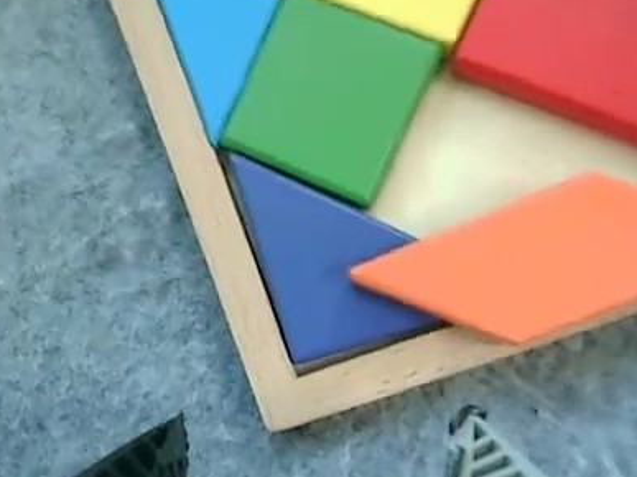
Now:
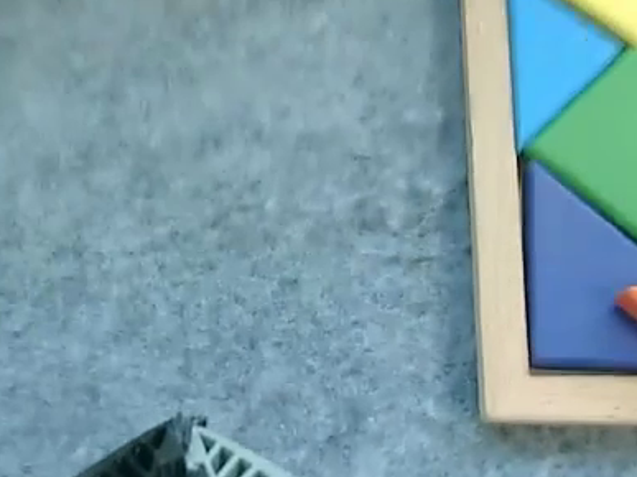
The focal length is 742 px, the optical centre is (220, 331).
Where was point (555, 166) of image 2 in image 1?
[254, 153]
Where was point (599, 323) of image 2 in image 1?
[343, 304]
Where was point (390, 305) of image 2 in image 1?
[155, 341]
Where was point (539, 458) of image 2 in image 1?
[338, 444]
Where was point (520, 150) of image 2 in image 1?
[217, 144]
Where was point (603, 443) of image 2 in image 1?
[392, 408]
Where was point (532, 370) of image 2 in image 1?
[297, 372]
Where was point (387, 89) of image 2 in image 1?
[76, 111]
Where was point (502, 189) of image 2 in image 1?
[212, 192]
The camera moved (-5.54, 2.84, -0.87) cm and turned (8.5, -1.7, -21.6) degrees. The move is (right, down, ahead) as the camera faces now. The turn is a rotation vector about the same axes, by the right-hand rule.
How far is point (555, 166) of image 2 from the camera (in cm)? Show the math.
Same point in image 1: (254, 153)
Lens distortion: small
With the camera's turn undone = (254, 153) rotated by (-8.5, 1.7, 21.6) degrees = (316, 292)
Disparity in x = 316 - 555 = -239 px
Pixels from centre = 316 - 220 = 96 px
Depth = (focal length · move right - pixels from centre · move ahead) / disparity = (742 · (-5.54) - 96 · (-0.87)) / (-239) = (-4110.68 - (-83.52)) / (-239) = -4027.16 / (-239) = 16.9 cm
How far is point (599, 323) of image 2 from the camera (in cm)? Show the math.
Same point in image 1: (343, 304)
Lens distortion: small
With the camera's turn undone = (343, 304) rotated by (-8.5, 1.7, 21.6) degrees = (347, 464)
Disparity in x = 347 - 599 = -252 px
Pixels from centre = 347 - 220 = 127 px
Depth = (focal length · move right - pixels from centre · move ahead) / disparity = (742 · (-5.54) - 127 · (-0.87)) / (-252) = (-4110.68 - (-110.49)) / (-252) = -4000.19 / (-252) = 15.9 cm
